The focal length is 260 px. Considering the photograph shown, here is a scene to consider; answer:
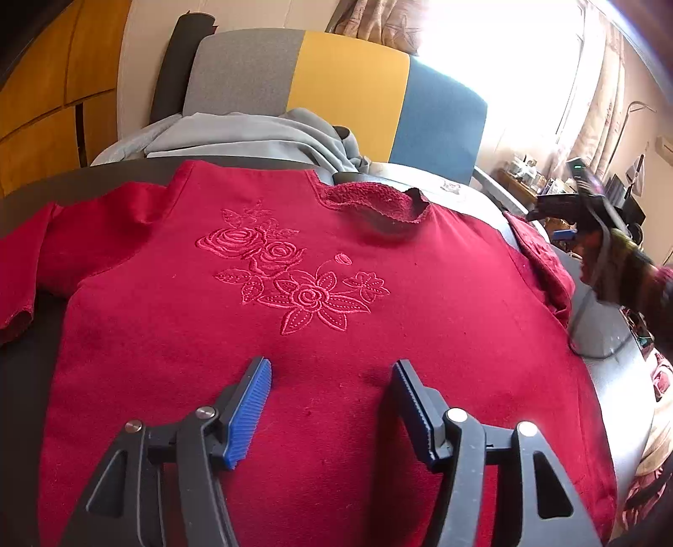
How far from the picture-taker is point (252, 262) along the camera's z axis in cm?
15.8

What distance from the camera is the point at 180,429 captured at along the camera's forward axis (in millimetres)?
62

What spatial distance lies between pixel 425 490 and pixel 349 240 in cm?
16.8

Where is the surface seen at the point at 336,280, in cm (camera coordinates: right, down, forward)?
(0.4, -0.7, 15.8)

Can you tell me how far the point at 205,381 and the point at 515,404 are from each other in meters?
0.172

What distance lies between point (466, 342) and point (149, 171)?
419mm

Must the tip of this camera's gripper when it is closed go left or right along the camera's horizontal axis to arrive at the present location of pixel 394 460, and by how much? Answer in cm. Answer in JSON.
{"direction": "right", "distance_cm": 2.7}

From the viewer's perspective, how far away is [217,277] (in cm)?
14.5

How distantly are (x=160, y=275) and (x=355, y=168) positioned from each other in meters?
0.666

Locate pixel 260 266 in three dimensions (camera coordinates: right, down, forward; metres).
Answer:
(-0.044, -0.016, 0.157)

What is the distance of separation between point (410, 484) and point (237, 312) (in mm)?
118

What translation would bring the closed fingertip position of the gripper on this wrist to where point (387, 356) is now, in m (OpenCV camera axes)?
(0.029, -0.001, -0.003)

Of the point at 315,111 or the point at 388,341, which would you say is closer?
the point at 388,341

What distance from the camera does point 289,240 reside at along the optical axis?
178 millimetres

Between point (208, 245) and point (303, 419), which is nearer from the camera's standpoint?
point (303, 419)

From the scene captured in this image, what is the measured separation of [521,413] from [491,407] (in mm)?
27

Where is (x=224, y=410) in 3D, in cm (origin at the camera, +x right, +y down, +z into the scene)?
(-3.6, 4.0, 7.6)

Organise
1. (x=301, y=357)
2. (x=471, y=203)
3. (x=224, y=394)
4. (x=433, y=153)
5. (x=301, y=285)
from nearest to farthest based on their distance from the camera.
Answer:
(x=224, y=394), (x=301, y=357), (x=301, y=285), (x=471, y=203), (x=433, y=153)

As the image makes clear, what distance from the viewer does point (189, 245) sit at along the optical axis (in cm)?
16.0

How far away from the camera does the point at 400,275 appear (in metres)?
0.172

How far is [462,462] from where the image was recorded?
51 mm

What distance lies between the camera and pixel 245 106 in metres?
0.662

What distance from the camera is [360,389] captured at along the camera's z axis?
112mm

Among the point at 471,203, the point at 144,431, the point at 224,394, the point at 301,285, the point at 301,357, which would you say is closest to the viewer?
the point at 144,431

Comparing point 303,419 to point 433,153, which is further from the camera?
point 433,153

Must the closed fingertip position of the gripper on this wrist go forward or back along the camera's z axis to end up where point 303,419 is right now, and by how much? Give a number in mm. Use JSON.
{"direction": "back", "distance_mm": 32}

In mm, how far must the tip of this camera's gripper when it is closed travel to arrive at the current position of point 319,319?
21
